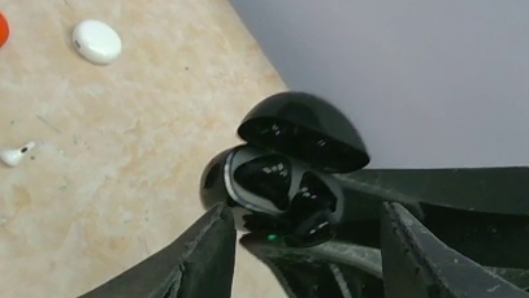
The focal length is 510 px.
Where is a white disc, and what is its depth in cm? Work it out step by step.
Location: (98, 42)
Edges: (78, 24), (113, 59)
Apparent size = √((113 − 78)² + (59 − 24)²) = 49 px
Real size ≈ 4.7 cm
Distance from the camera = focal length × real size ÷ apparent size = 510 × 4.7 ÷ 49 = 48.9 cm
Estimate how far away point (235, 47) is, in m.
0.712
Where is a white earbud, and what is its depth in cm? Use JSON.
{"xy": [11, 156], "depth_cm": 39.7}
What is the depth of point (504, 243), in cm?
21.0
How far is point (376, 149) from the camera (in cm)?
77.1
